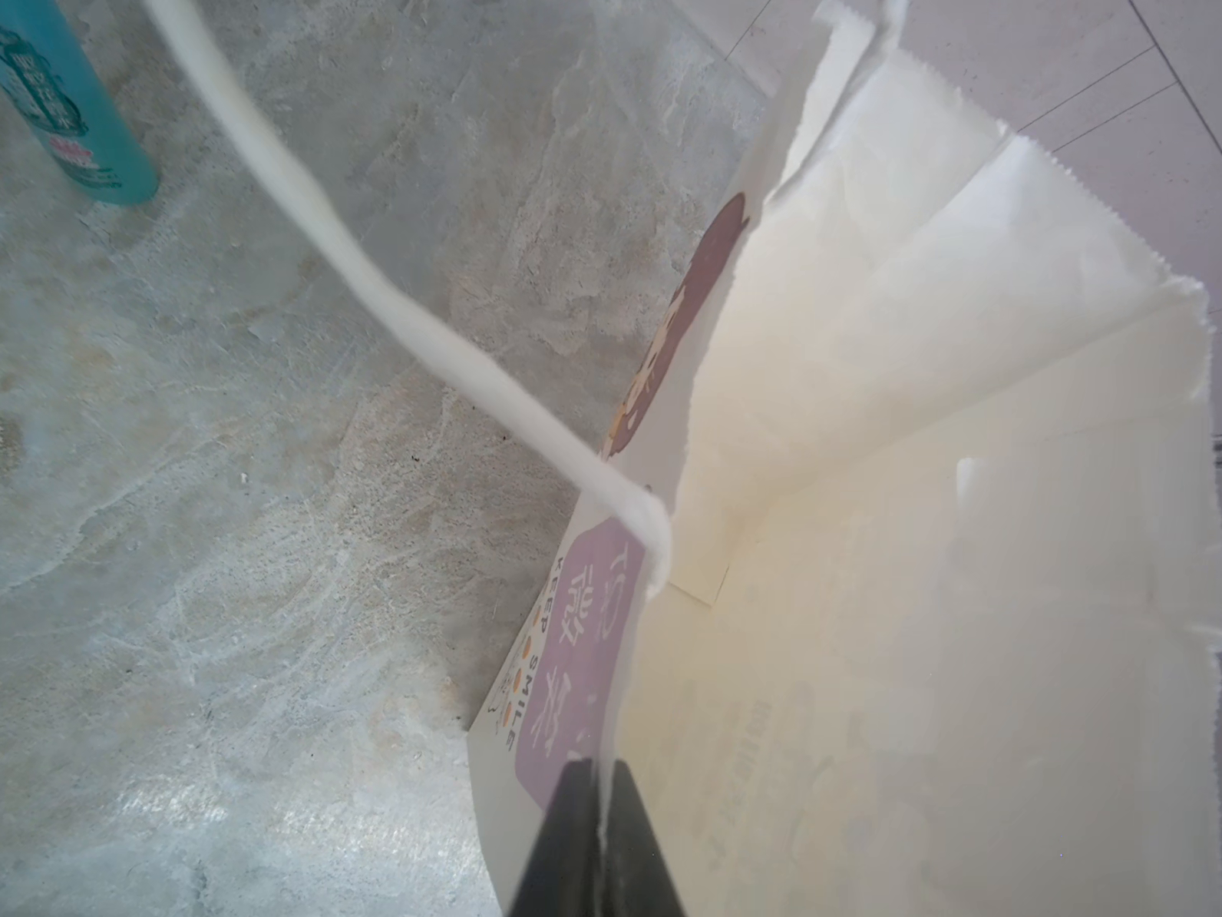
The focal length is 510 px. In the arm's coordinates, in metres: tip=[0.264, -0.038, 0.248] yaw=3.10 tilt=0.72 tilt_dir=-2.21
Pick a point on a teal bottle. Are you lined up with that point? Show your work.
Teal bottle: pixel (57, 104)
Spot straight below the gripper: (410, 623)
Offset right in the image ≈ -0.149 m
Offset up in the image ≈ 0.203 m
Image right, in the arm's axes = (cos(yaw), sin(yaw)) = (cos(3.10), sin(3.10)) = (-0.999, 0.042)
Image up, in the arm's axes = (-sin(yaw), cos(yaw)) = (-0.042, -0.999)
Move = offset right × image right + offset up × image up = -0.149 × (-0.999, 0.042) + 0.203 × (-0.042, -0.999) = (0.140, -0.209) m
New position = tip + move = (0.264, -0.038) + (0.140, -0.209) = (0.404, -0.247) m
Length of the move = √(0.140² + (-0.209)²) = 0.252 m
Lined up (within 0.02 m)? 0.252 ≥ 0.02, so no
